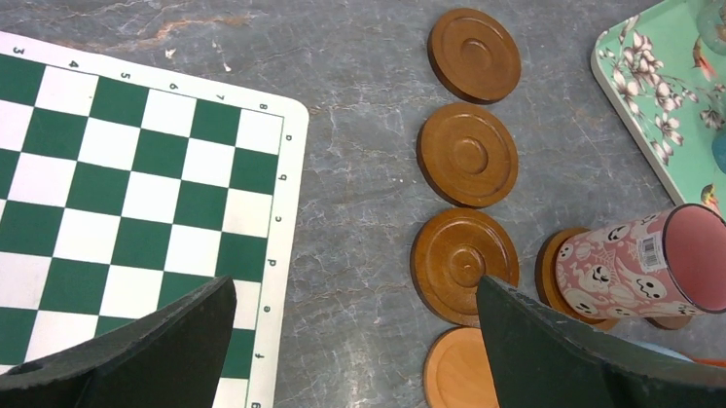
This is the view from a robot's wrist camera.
After a top-bottom mirror of this image, would the pink patterned cup sit in the left or right half?
Right
Would the pink patterned cup be in the half of this photo touching the neighbouring image if the neighbour went on the right?
Yes
